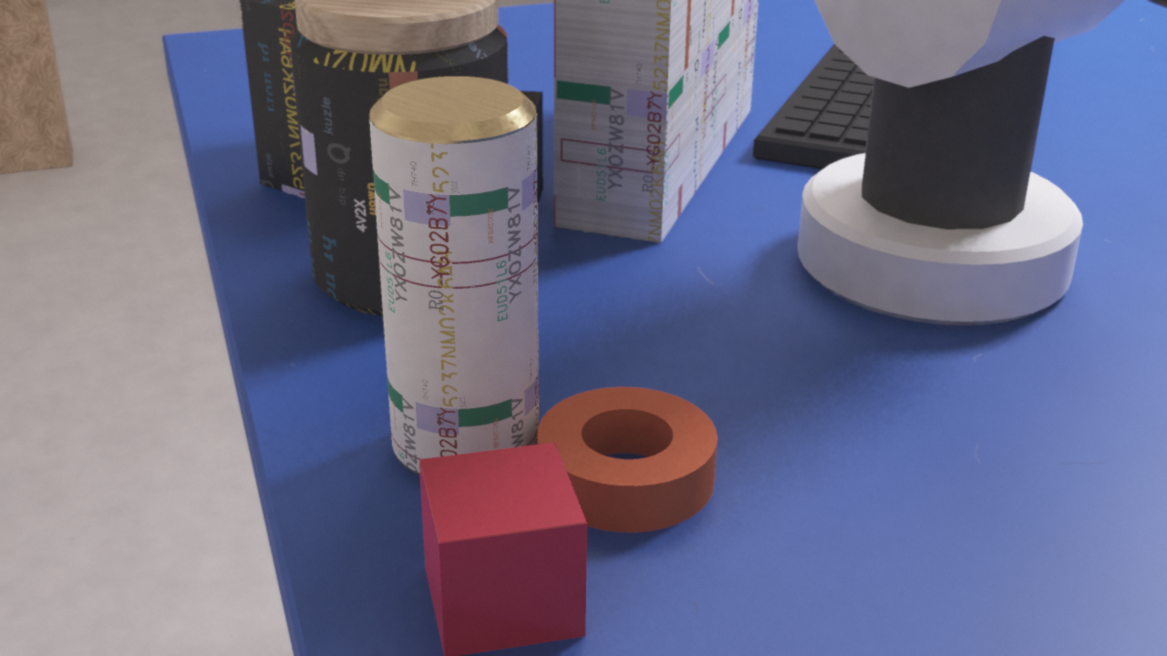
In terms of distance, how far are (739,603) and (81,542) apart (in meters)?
1.612

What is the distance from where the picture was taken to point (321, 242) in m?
0.581

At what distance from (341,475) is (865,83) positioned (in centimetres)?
46.2

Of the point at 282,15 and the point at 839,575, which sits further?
the point at 282,15

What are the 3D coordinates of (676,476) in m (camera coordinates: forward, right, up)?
(0.452, 0.031, -0.049)

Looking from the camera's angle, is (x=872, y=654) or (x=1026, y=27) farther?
(x=1026, y=27)

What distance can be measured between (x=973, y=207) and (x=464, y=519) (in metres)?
0.298

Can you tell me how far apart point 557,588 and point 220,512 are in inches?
63.09

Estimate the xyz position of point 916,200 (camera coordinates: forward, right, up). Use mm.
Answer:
(587, 144, 55)

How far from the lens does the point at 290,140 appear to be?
2.247ft

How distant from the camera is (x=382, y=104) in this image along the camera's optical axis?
0.429 metres

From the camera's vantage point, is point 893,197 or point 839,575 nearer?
point 839,575

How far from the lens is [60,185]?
115.07 inches

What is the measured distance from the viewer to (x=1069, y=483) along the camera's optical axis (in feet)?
1.587

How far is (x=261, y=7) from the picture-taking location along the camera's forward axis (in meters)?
0.659

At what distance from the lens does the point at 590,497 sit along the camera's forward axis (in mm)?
453

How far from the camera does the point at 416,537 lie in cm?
45.3
